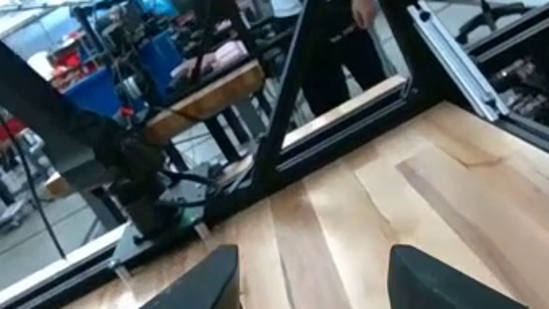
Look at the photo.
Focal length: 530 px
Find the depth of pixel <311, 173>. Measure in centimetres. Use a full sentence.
In this image, the depth of pixel <311, 173> is roughly 60.7 centimetres.
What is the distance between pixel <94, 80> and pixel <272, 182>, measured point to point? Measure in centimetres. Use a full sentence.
In the real scene, pixel <94, 80> and pixel <272, 182> are separated by 138.1 centimetres, point to point.
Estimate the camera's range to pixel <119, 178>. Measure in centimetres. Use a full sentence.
The distance between the lens and pixel <119, 178> is 60.6 centimetres.
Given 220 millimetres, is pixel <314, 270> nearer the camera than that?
No
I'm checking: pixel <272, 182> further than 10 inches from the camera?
Yes
